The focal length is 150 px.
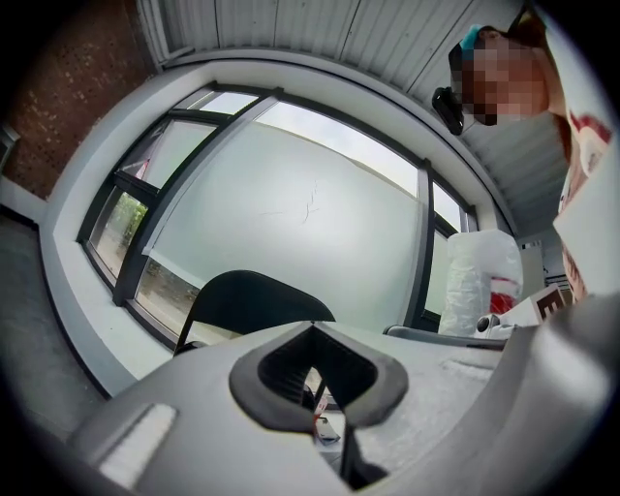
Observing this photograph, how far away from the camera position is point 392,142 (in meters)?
1.113

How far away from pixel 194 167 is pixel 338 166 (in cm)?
95.4

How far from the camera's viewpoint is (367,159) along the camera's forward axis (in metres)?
1.030

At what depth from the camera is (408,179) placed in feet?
3.558

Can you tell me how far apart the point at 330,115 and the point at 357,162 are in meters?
0.611

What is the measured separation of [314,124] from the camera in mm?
1027

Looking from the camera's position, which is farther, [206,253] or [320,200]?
[320,200]

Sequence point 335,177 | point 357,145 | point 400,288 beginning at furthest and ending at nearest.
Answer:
point 357,145
point 335,177
point 400,288

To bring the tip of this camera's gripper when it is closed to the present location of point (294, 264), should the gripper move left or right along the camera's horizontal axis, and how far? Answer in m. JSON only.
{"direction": "left", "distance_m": 0.096}

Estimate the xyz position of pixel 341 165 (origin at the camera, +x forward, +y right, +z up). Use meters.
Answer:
(0.953, 0.211, 0.613)

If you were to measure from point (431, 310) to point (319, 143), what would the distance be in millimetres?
1498

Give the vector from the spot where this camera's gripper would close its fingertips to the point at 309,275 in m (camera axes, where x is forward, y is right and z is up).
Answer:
(0.639, -0.021, -0.079)

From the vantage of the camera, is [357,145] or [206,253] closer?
[206,253]

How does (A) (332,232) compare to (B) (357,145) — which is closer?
(A) (332,232)

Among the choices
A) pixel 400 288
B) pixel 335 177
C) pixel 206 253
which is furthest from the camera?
pixel 335 177

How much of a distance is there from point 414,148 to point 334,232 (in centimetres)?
127.3

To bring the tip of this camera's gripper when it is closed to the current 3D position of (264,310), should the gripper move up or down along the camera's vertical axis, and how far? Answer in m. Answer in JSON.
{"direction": "down", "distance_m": 0.113}

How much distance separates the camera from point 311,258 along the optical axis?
770 millimetres

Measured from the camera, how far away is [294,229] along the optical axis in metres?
0.788

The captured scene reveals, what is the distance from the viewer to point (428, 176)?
101.9 cm

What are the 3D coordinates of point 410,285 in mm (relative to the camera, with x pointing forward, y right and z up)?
(836, 640, -230)

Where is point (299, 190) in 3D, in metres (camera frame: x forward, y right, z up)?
(0.846, -0.074, 0.363)

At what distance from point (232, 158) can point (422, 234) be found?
142.1 cm

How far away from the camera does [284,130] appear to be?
941 millimetres

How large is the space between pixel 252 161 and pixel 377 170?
3.045 feet

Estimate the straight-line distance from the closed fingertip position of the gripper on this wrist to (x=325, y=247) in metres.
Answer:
0.693

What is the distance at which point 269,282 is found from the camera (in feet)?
1.321
